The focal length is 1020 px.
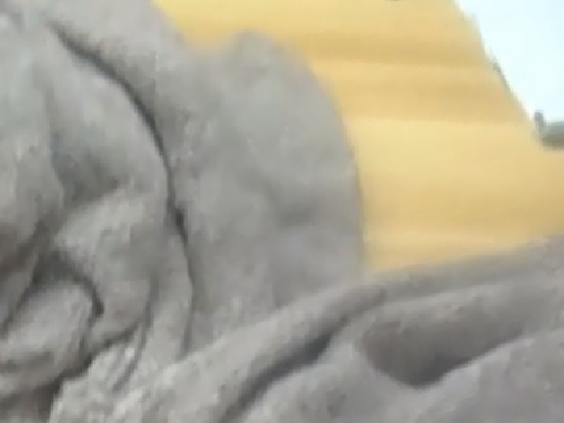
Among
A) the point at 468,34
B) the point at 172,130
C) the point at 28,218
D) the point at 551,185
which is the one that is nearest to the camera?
the point at 28,218

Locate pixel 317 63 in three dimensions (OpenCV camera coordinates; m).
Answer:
(0.032, -0.132, 0.917)

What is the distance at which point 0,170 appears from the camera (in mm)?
544

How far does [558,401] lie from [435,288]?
9.8cm

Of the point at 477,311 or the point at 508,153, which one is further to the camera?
the point at 508,153

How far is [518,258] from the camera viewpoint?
2.188 ft

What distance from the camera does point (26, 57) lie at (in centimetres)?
61.7

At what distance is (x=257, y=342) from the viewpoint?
21.19 inches

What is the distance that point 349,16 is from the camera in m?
0.949

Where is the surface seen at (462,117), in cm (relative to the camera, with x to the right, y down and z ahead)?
(14.6, -7.6, 82.9)

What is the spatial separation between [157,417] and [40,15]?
30.6 centimetres

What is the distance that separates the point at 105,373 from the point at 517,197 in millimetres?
386

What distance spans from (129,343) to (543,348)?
0.227 metres

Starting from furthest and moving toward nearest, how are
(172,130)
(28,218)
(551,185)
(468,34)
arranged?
(468,34) > (551,185) > (172,130) > (28,218)

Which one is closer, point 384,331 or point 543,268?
point 384,331

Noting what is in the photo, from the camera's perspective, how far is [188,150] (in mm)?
629

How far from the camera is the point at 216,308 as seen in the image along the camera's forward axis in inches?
23.18

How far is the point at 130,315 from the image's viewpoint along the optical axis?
556 mm

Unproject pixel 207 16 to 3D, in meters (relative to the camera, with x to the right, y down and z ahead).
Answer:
(-0.071, -0.186, 0.981)

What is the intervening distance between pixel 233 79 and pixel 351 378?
335 mm

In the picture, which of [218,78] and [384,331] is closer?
[384,331]

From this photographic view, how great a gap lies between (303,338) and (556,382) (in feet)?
0.463

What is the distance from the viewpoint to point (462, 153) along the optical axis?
81.9cm
